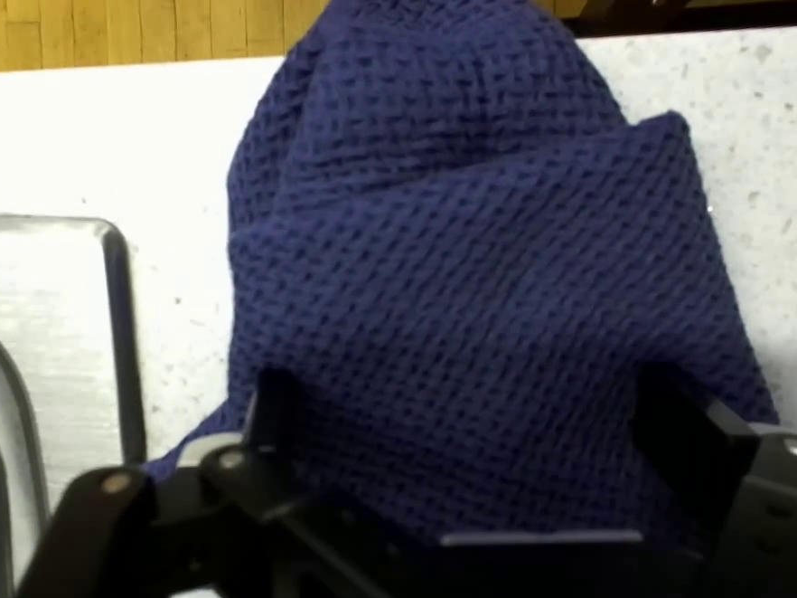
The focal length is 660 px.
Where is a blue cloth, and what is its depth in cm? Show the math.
Pixel: (476, 261)
Opposite edges: (231, 230), (736, 307)
Size in pixels = sqrt((736 - 231)^2 + (307 - 230)^2) = 511 px
Physical size ≈ 11.4 cm
Distance from the camera = focal length * physical size / size in pixels = 660 * 11.4 / 511 = 14.7 cm
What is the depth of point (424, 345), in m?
0.143
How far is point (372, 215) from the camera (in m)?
0.138
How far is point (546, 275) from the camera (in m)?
0.144
